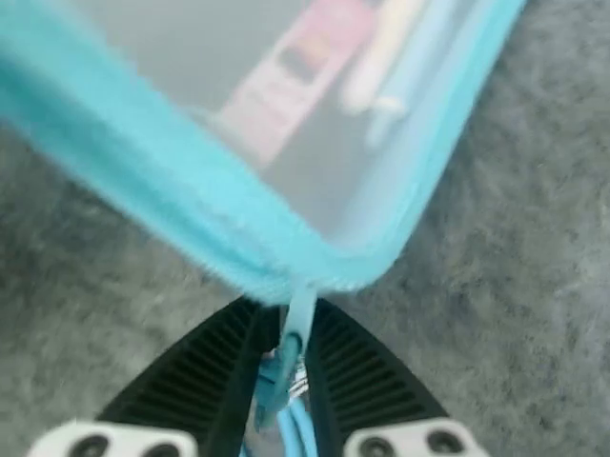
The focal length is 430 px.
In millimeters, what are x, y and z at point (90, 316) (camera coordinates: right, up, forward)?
(-86, -34, 165)

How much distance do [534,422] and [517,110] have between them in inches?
5.33

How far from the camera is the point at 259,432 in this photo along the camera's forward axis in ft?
0.56

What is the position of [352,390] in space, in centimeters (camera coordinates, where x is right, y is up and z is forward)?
(0.8, -3.4, 9.0)

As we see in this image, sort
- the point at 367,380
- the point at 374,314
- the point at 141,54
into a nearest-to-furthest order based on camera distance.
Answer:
1. the point at 367,380
2. the point at 141,54
3. the point at 374,314

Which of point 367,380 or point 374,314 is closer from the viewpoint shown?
point 367,380

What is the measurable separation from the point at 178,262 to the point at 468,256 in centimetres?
11.9

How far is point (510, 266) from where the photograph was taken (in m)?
0.18

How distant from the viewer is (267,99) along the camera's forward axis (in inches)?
6.17

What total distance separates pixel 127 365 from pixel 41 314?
0.04 m

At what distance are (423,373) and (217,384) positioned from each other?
0.12m

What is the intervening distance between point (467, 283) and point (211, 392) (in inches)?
5.07

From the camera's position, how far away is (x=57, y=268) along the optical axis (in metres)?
0.16

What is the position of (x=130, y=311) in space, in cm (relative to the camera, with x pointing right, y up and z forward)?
(-7.1, -3.2, 16.6)

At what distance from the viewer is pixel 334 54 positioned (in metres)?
0.16

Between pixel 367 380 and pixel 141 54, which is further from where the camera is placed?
pixel 141 54

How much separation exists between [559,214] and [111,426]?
18.4 cm

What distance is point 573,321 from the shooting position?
0.19 metres

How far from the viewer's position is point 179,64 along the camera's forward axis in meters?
0.15

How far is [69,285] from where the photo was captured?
163 mm

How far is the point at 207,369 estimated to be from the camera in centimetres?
9.3

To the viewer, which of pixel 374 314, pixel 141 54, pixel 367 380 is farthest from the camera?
pixel 374 314

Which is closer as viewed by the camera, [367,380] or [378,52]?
[367,380]
